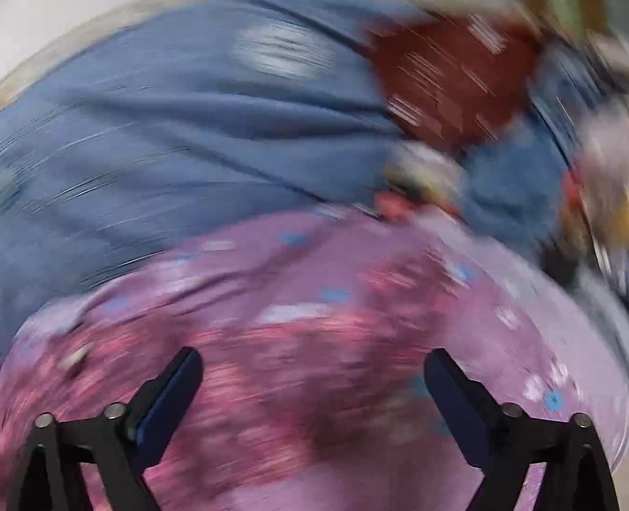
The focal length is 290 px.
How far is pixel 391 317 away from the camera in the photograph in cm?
27.8

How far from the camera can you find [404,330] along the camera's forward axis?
0.26 metres

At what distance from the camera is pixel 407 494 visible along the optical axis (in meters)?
0.14

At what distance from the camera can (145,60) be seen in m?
0.32

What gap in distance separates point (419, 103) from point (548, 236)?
0.29 meters

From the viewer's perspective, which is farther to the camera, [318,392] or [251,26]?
[251,26]

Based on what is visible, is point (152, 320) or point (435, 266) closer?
point (152, 320)

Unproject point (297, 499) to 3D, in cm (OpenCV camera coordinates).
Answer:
(-1.2, 17.7, 15.4)

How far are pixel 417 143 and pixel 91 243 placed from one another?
0.54 m

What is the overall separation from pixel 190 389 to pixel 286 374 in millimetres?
158

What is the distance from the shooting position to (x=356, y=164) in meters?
0.46

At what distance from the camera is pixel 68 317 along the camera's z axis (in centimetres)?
32.3

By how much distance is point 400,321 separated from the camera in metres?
0.27

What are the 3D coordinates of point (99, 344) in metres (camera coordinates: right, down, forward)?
(-0.272, 0.109, 0.279)

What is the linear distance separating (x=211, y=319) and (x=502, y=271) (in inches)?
14.11

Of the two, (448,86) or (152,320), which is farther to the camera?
(448,86)

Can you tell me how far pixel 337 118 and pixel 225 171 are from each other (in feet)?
0.63

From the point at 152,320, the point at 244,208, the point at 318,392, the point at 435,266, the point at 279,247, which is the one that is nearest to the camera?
the point at 318,392

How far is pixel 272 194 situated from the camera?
16.57 inches

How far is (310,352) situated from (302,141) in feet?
1.02

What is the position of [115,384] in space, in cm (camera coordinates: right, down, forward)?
(-20.7, 13.1, 22.5)

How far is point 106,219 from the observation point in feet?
1.14

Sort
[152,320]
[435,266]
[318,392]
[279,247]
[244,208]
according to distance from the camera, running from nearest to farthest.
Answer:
1. [318,392]
2. [152,320]
3. [435,266]
4. [279,247]
5. [244,208]
